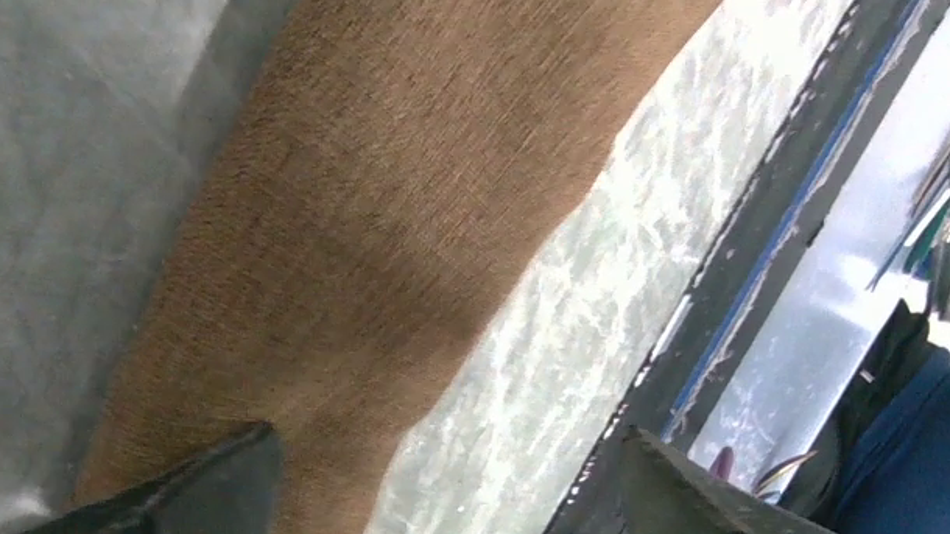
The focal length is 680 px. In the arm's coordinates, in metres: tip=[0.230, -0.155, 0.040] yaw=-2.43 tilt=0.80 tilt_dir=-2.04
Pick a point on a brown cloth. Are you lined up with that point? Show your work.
Brown cloth: at (443, 98)
Spot straight below the gripper: (395, 401)
Offset right in the image ≈ 0.016 m
Offset up in the image ≈ 0.067 m
Image right, in the arm's axes = (cos(yaw), sin(yaw)) = (cos(-2.43), sin(-2.43)) = (-0.757, -0.653)
Image up, in the arm's axes = (-sin(yaw), cos(yaw)) = (0.653, -0.757)
Move = offset right * image right + offset up * image up = 0.016 * (-0.757, -0.653) + 0.067 * (0.653, -0.757) = (0.032, -0.061) m
Goal = tip + move = (0.230, -0.155) + (0.032, -0.061) = (0.262, -0.216) m
Length of the move = sqrt(0.032^2 + (-0.061)^2) = 0.069 m
Lined up (within 0.02 m)? 0.069 >= 0.02, so no
